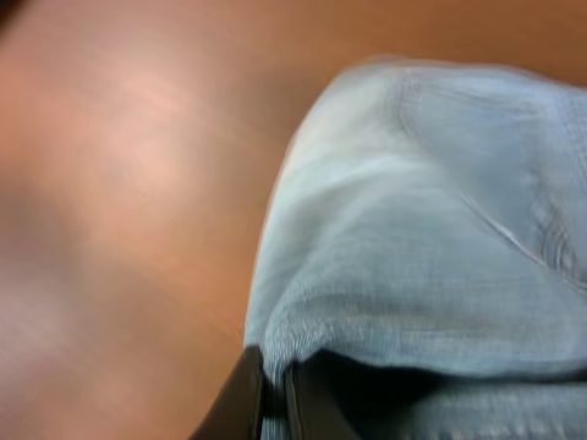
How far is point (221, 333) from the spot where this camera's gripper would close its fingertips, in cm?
23.0

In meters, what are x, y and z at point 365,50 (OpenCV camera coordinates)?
(0.057, -0.136, 0.318)

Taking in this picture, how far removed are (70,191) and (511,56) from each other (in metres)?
0.374

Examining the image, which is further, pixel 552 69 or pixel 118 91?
pixel 118 91

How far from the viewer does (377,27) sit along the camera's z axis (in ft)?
1.045

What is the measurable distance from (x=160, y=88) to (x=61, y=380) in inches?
10.21

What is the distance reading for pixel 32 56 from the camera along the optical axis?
1.146ft

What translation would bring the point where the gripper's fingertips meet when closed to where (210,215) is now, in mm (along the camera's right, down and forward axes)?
(-64, -38, 226)

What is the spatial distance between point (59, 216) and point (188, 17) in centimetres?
20.5

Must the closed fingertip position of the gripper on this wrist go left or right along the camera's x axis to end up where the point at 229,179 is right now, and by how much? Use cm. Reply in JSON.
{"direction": "left", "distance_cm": 4.9}

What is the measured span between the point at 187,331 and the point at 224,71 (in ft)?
0.709

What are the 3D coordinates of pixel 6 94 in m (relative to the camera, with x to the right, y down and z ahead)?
(-0.261, -0.114, 0.349)

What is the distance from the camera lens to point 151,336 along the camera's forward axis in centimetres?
31.8

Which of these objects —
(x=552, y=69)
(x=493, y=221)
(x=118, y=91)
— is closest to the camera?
(x=493, y=221)

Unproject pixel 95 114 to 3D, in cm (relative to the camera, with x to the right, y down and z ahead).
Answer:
(-17.2, -9.2, 33.8)

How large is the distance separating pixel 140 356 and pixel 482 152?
0.303 m

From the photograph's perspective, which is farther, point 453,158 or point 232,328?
point 232,328

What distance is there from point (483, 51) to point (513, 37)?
2.4cm

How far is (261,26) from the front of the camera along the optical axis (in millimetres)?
329

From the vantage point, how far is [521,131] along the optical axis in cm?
28.0

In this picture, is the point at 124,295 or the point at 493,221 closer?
the point at 493,221

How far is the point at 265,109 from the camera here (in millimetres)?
323

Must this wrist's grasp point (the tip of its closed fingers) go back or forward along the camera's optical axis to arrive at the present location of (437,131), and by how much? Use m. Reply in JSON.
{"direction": "forward", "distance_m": 0.188}

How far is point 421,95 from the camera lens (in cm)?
28.9

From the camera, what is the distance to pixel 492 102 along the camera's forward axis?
0.939 feet

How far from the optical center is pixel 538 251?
270 mm

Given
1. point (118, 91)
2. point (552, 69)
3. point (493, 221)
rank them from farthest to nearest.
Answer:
point (118, 91) > point (552, 69) > point (493, 221)
